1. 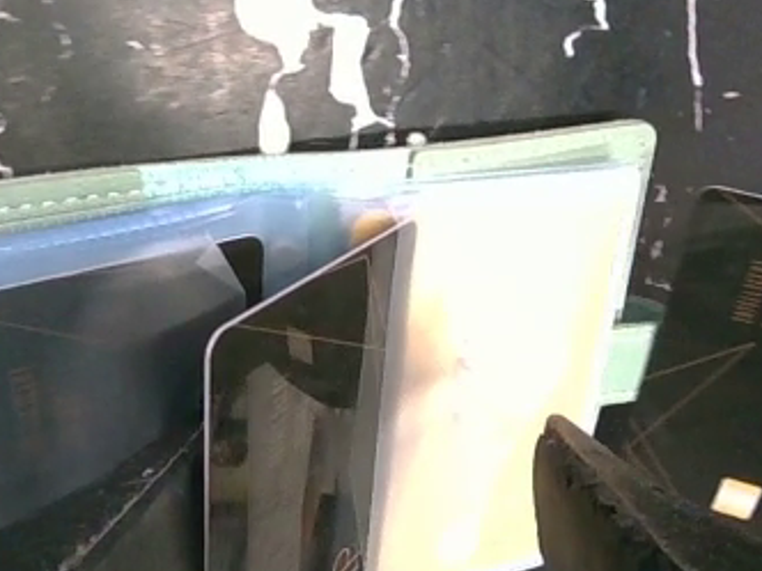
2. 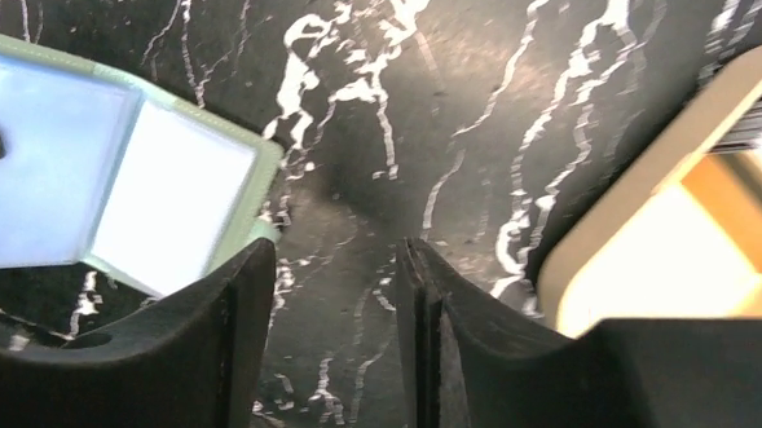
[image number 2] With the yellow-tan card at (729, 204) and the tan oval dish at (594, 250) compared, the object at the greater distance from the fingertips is the yellow-tan card.
